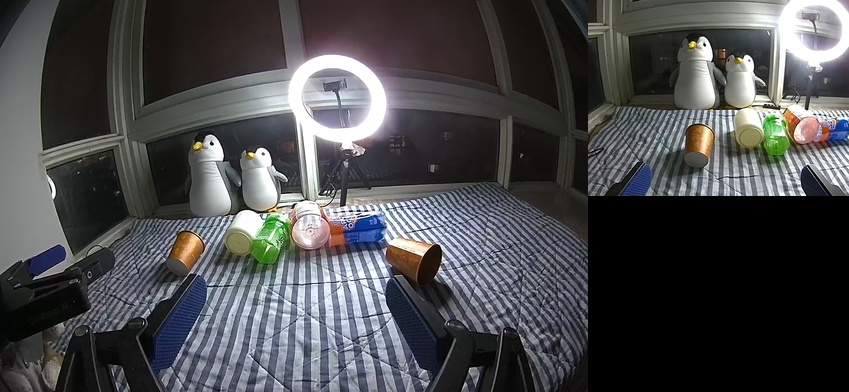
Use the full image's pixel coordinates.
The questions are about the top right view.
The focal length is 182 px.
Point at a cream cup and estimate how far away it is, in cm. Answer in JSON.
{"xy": [748, 128], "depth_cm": 44.6}
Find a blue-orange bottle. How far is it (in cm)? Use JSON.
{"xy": [833, 129], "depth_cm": 45.4}
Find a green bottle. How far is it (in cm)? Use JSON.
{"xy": [774, 134], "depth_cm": 42.3}
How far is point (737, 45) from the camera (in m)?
0.74
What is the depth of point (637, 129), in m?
0.55
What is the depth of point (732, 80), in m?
0.69
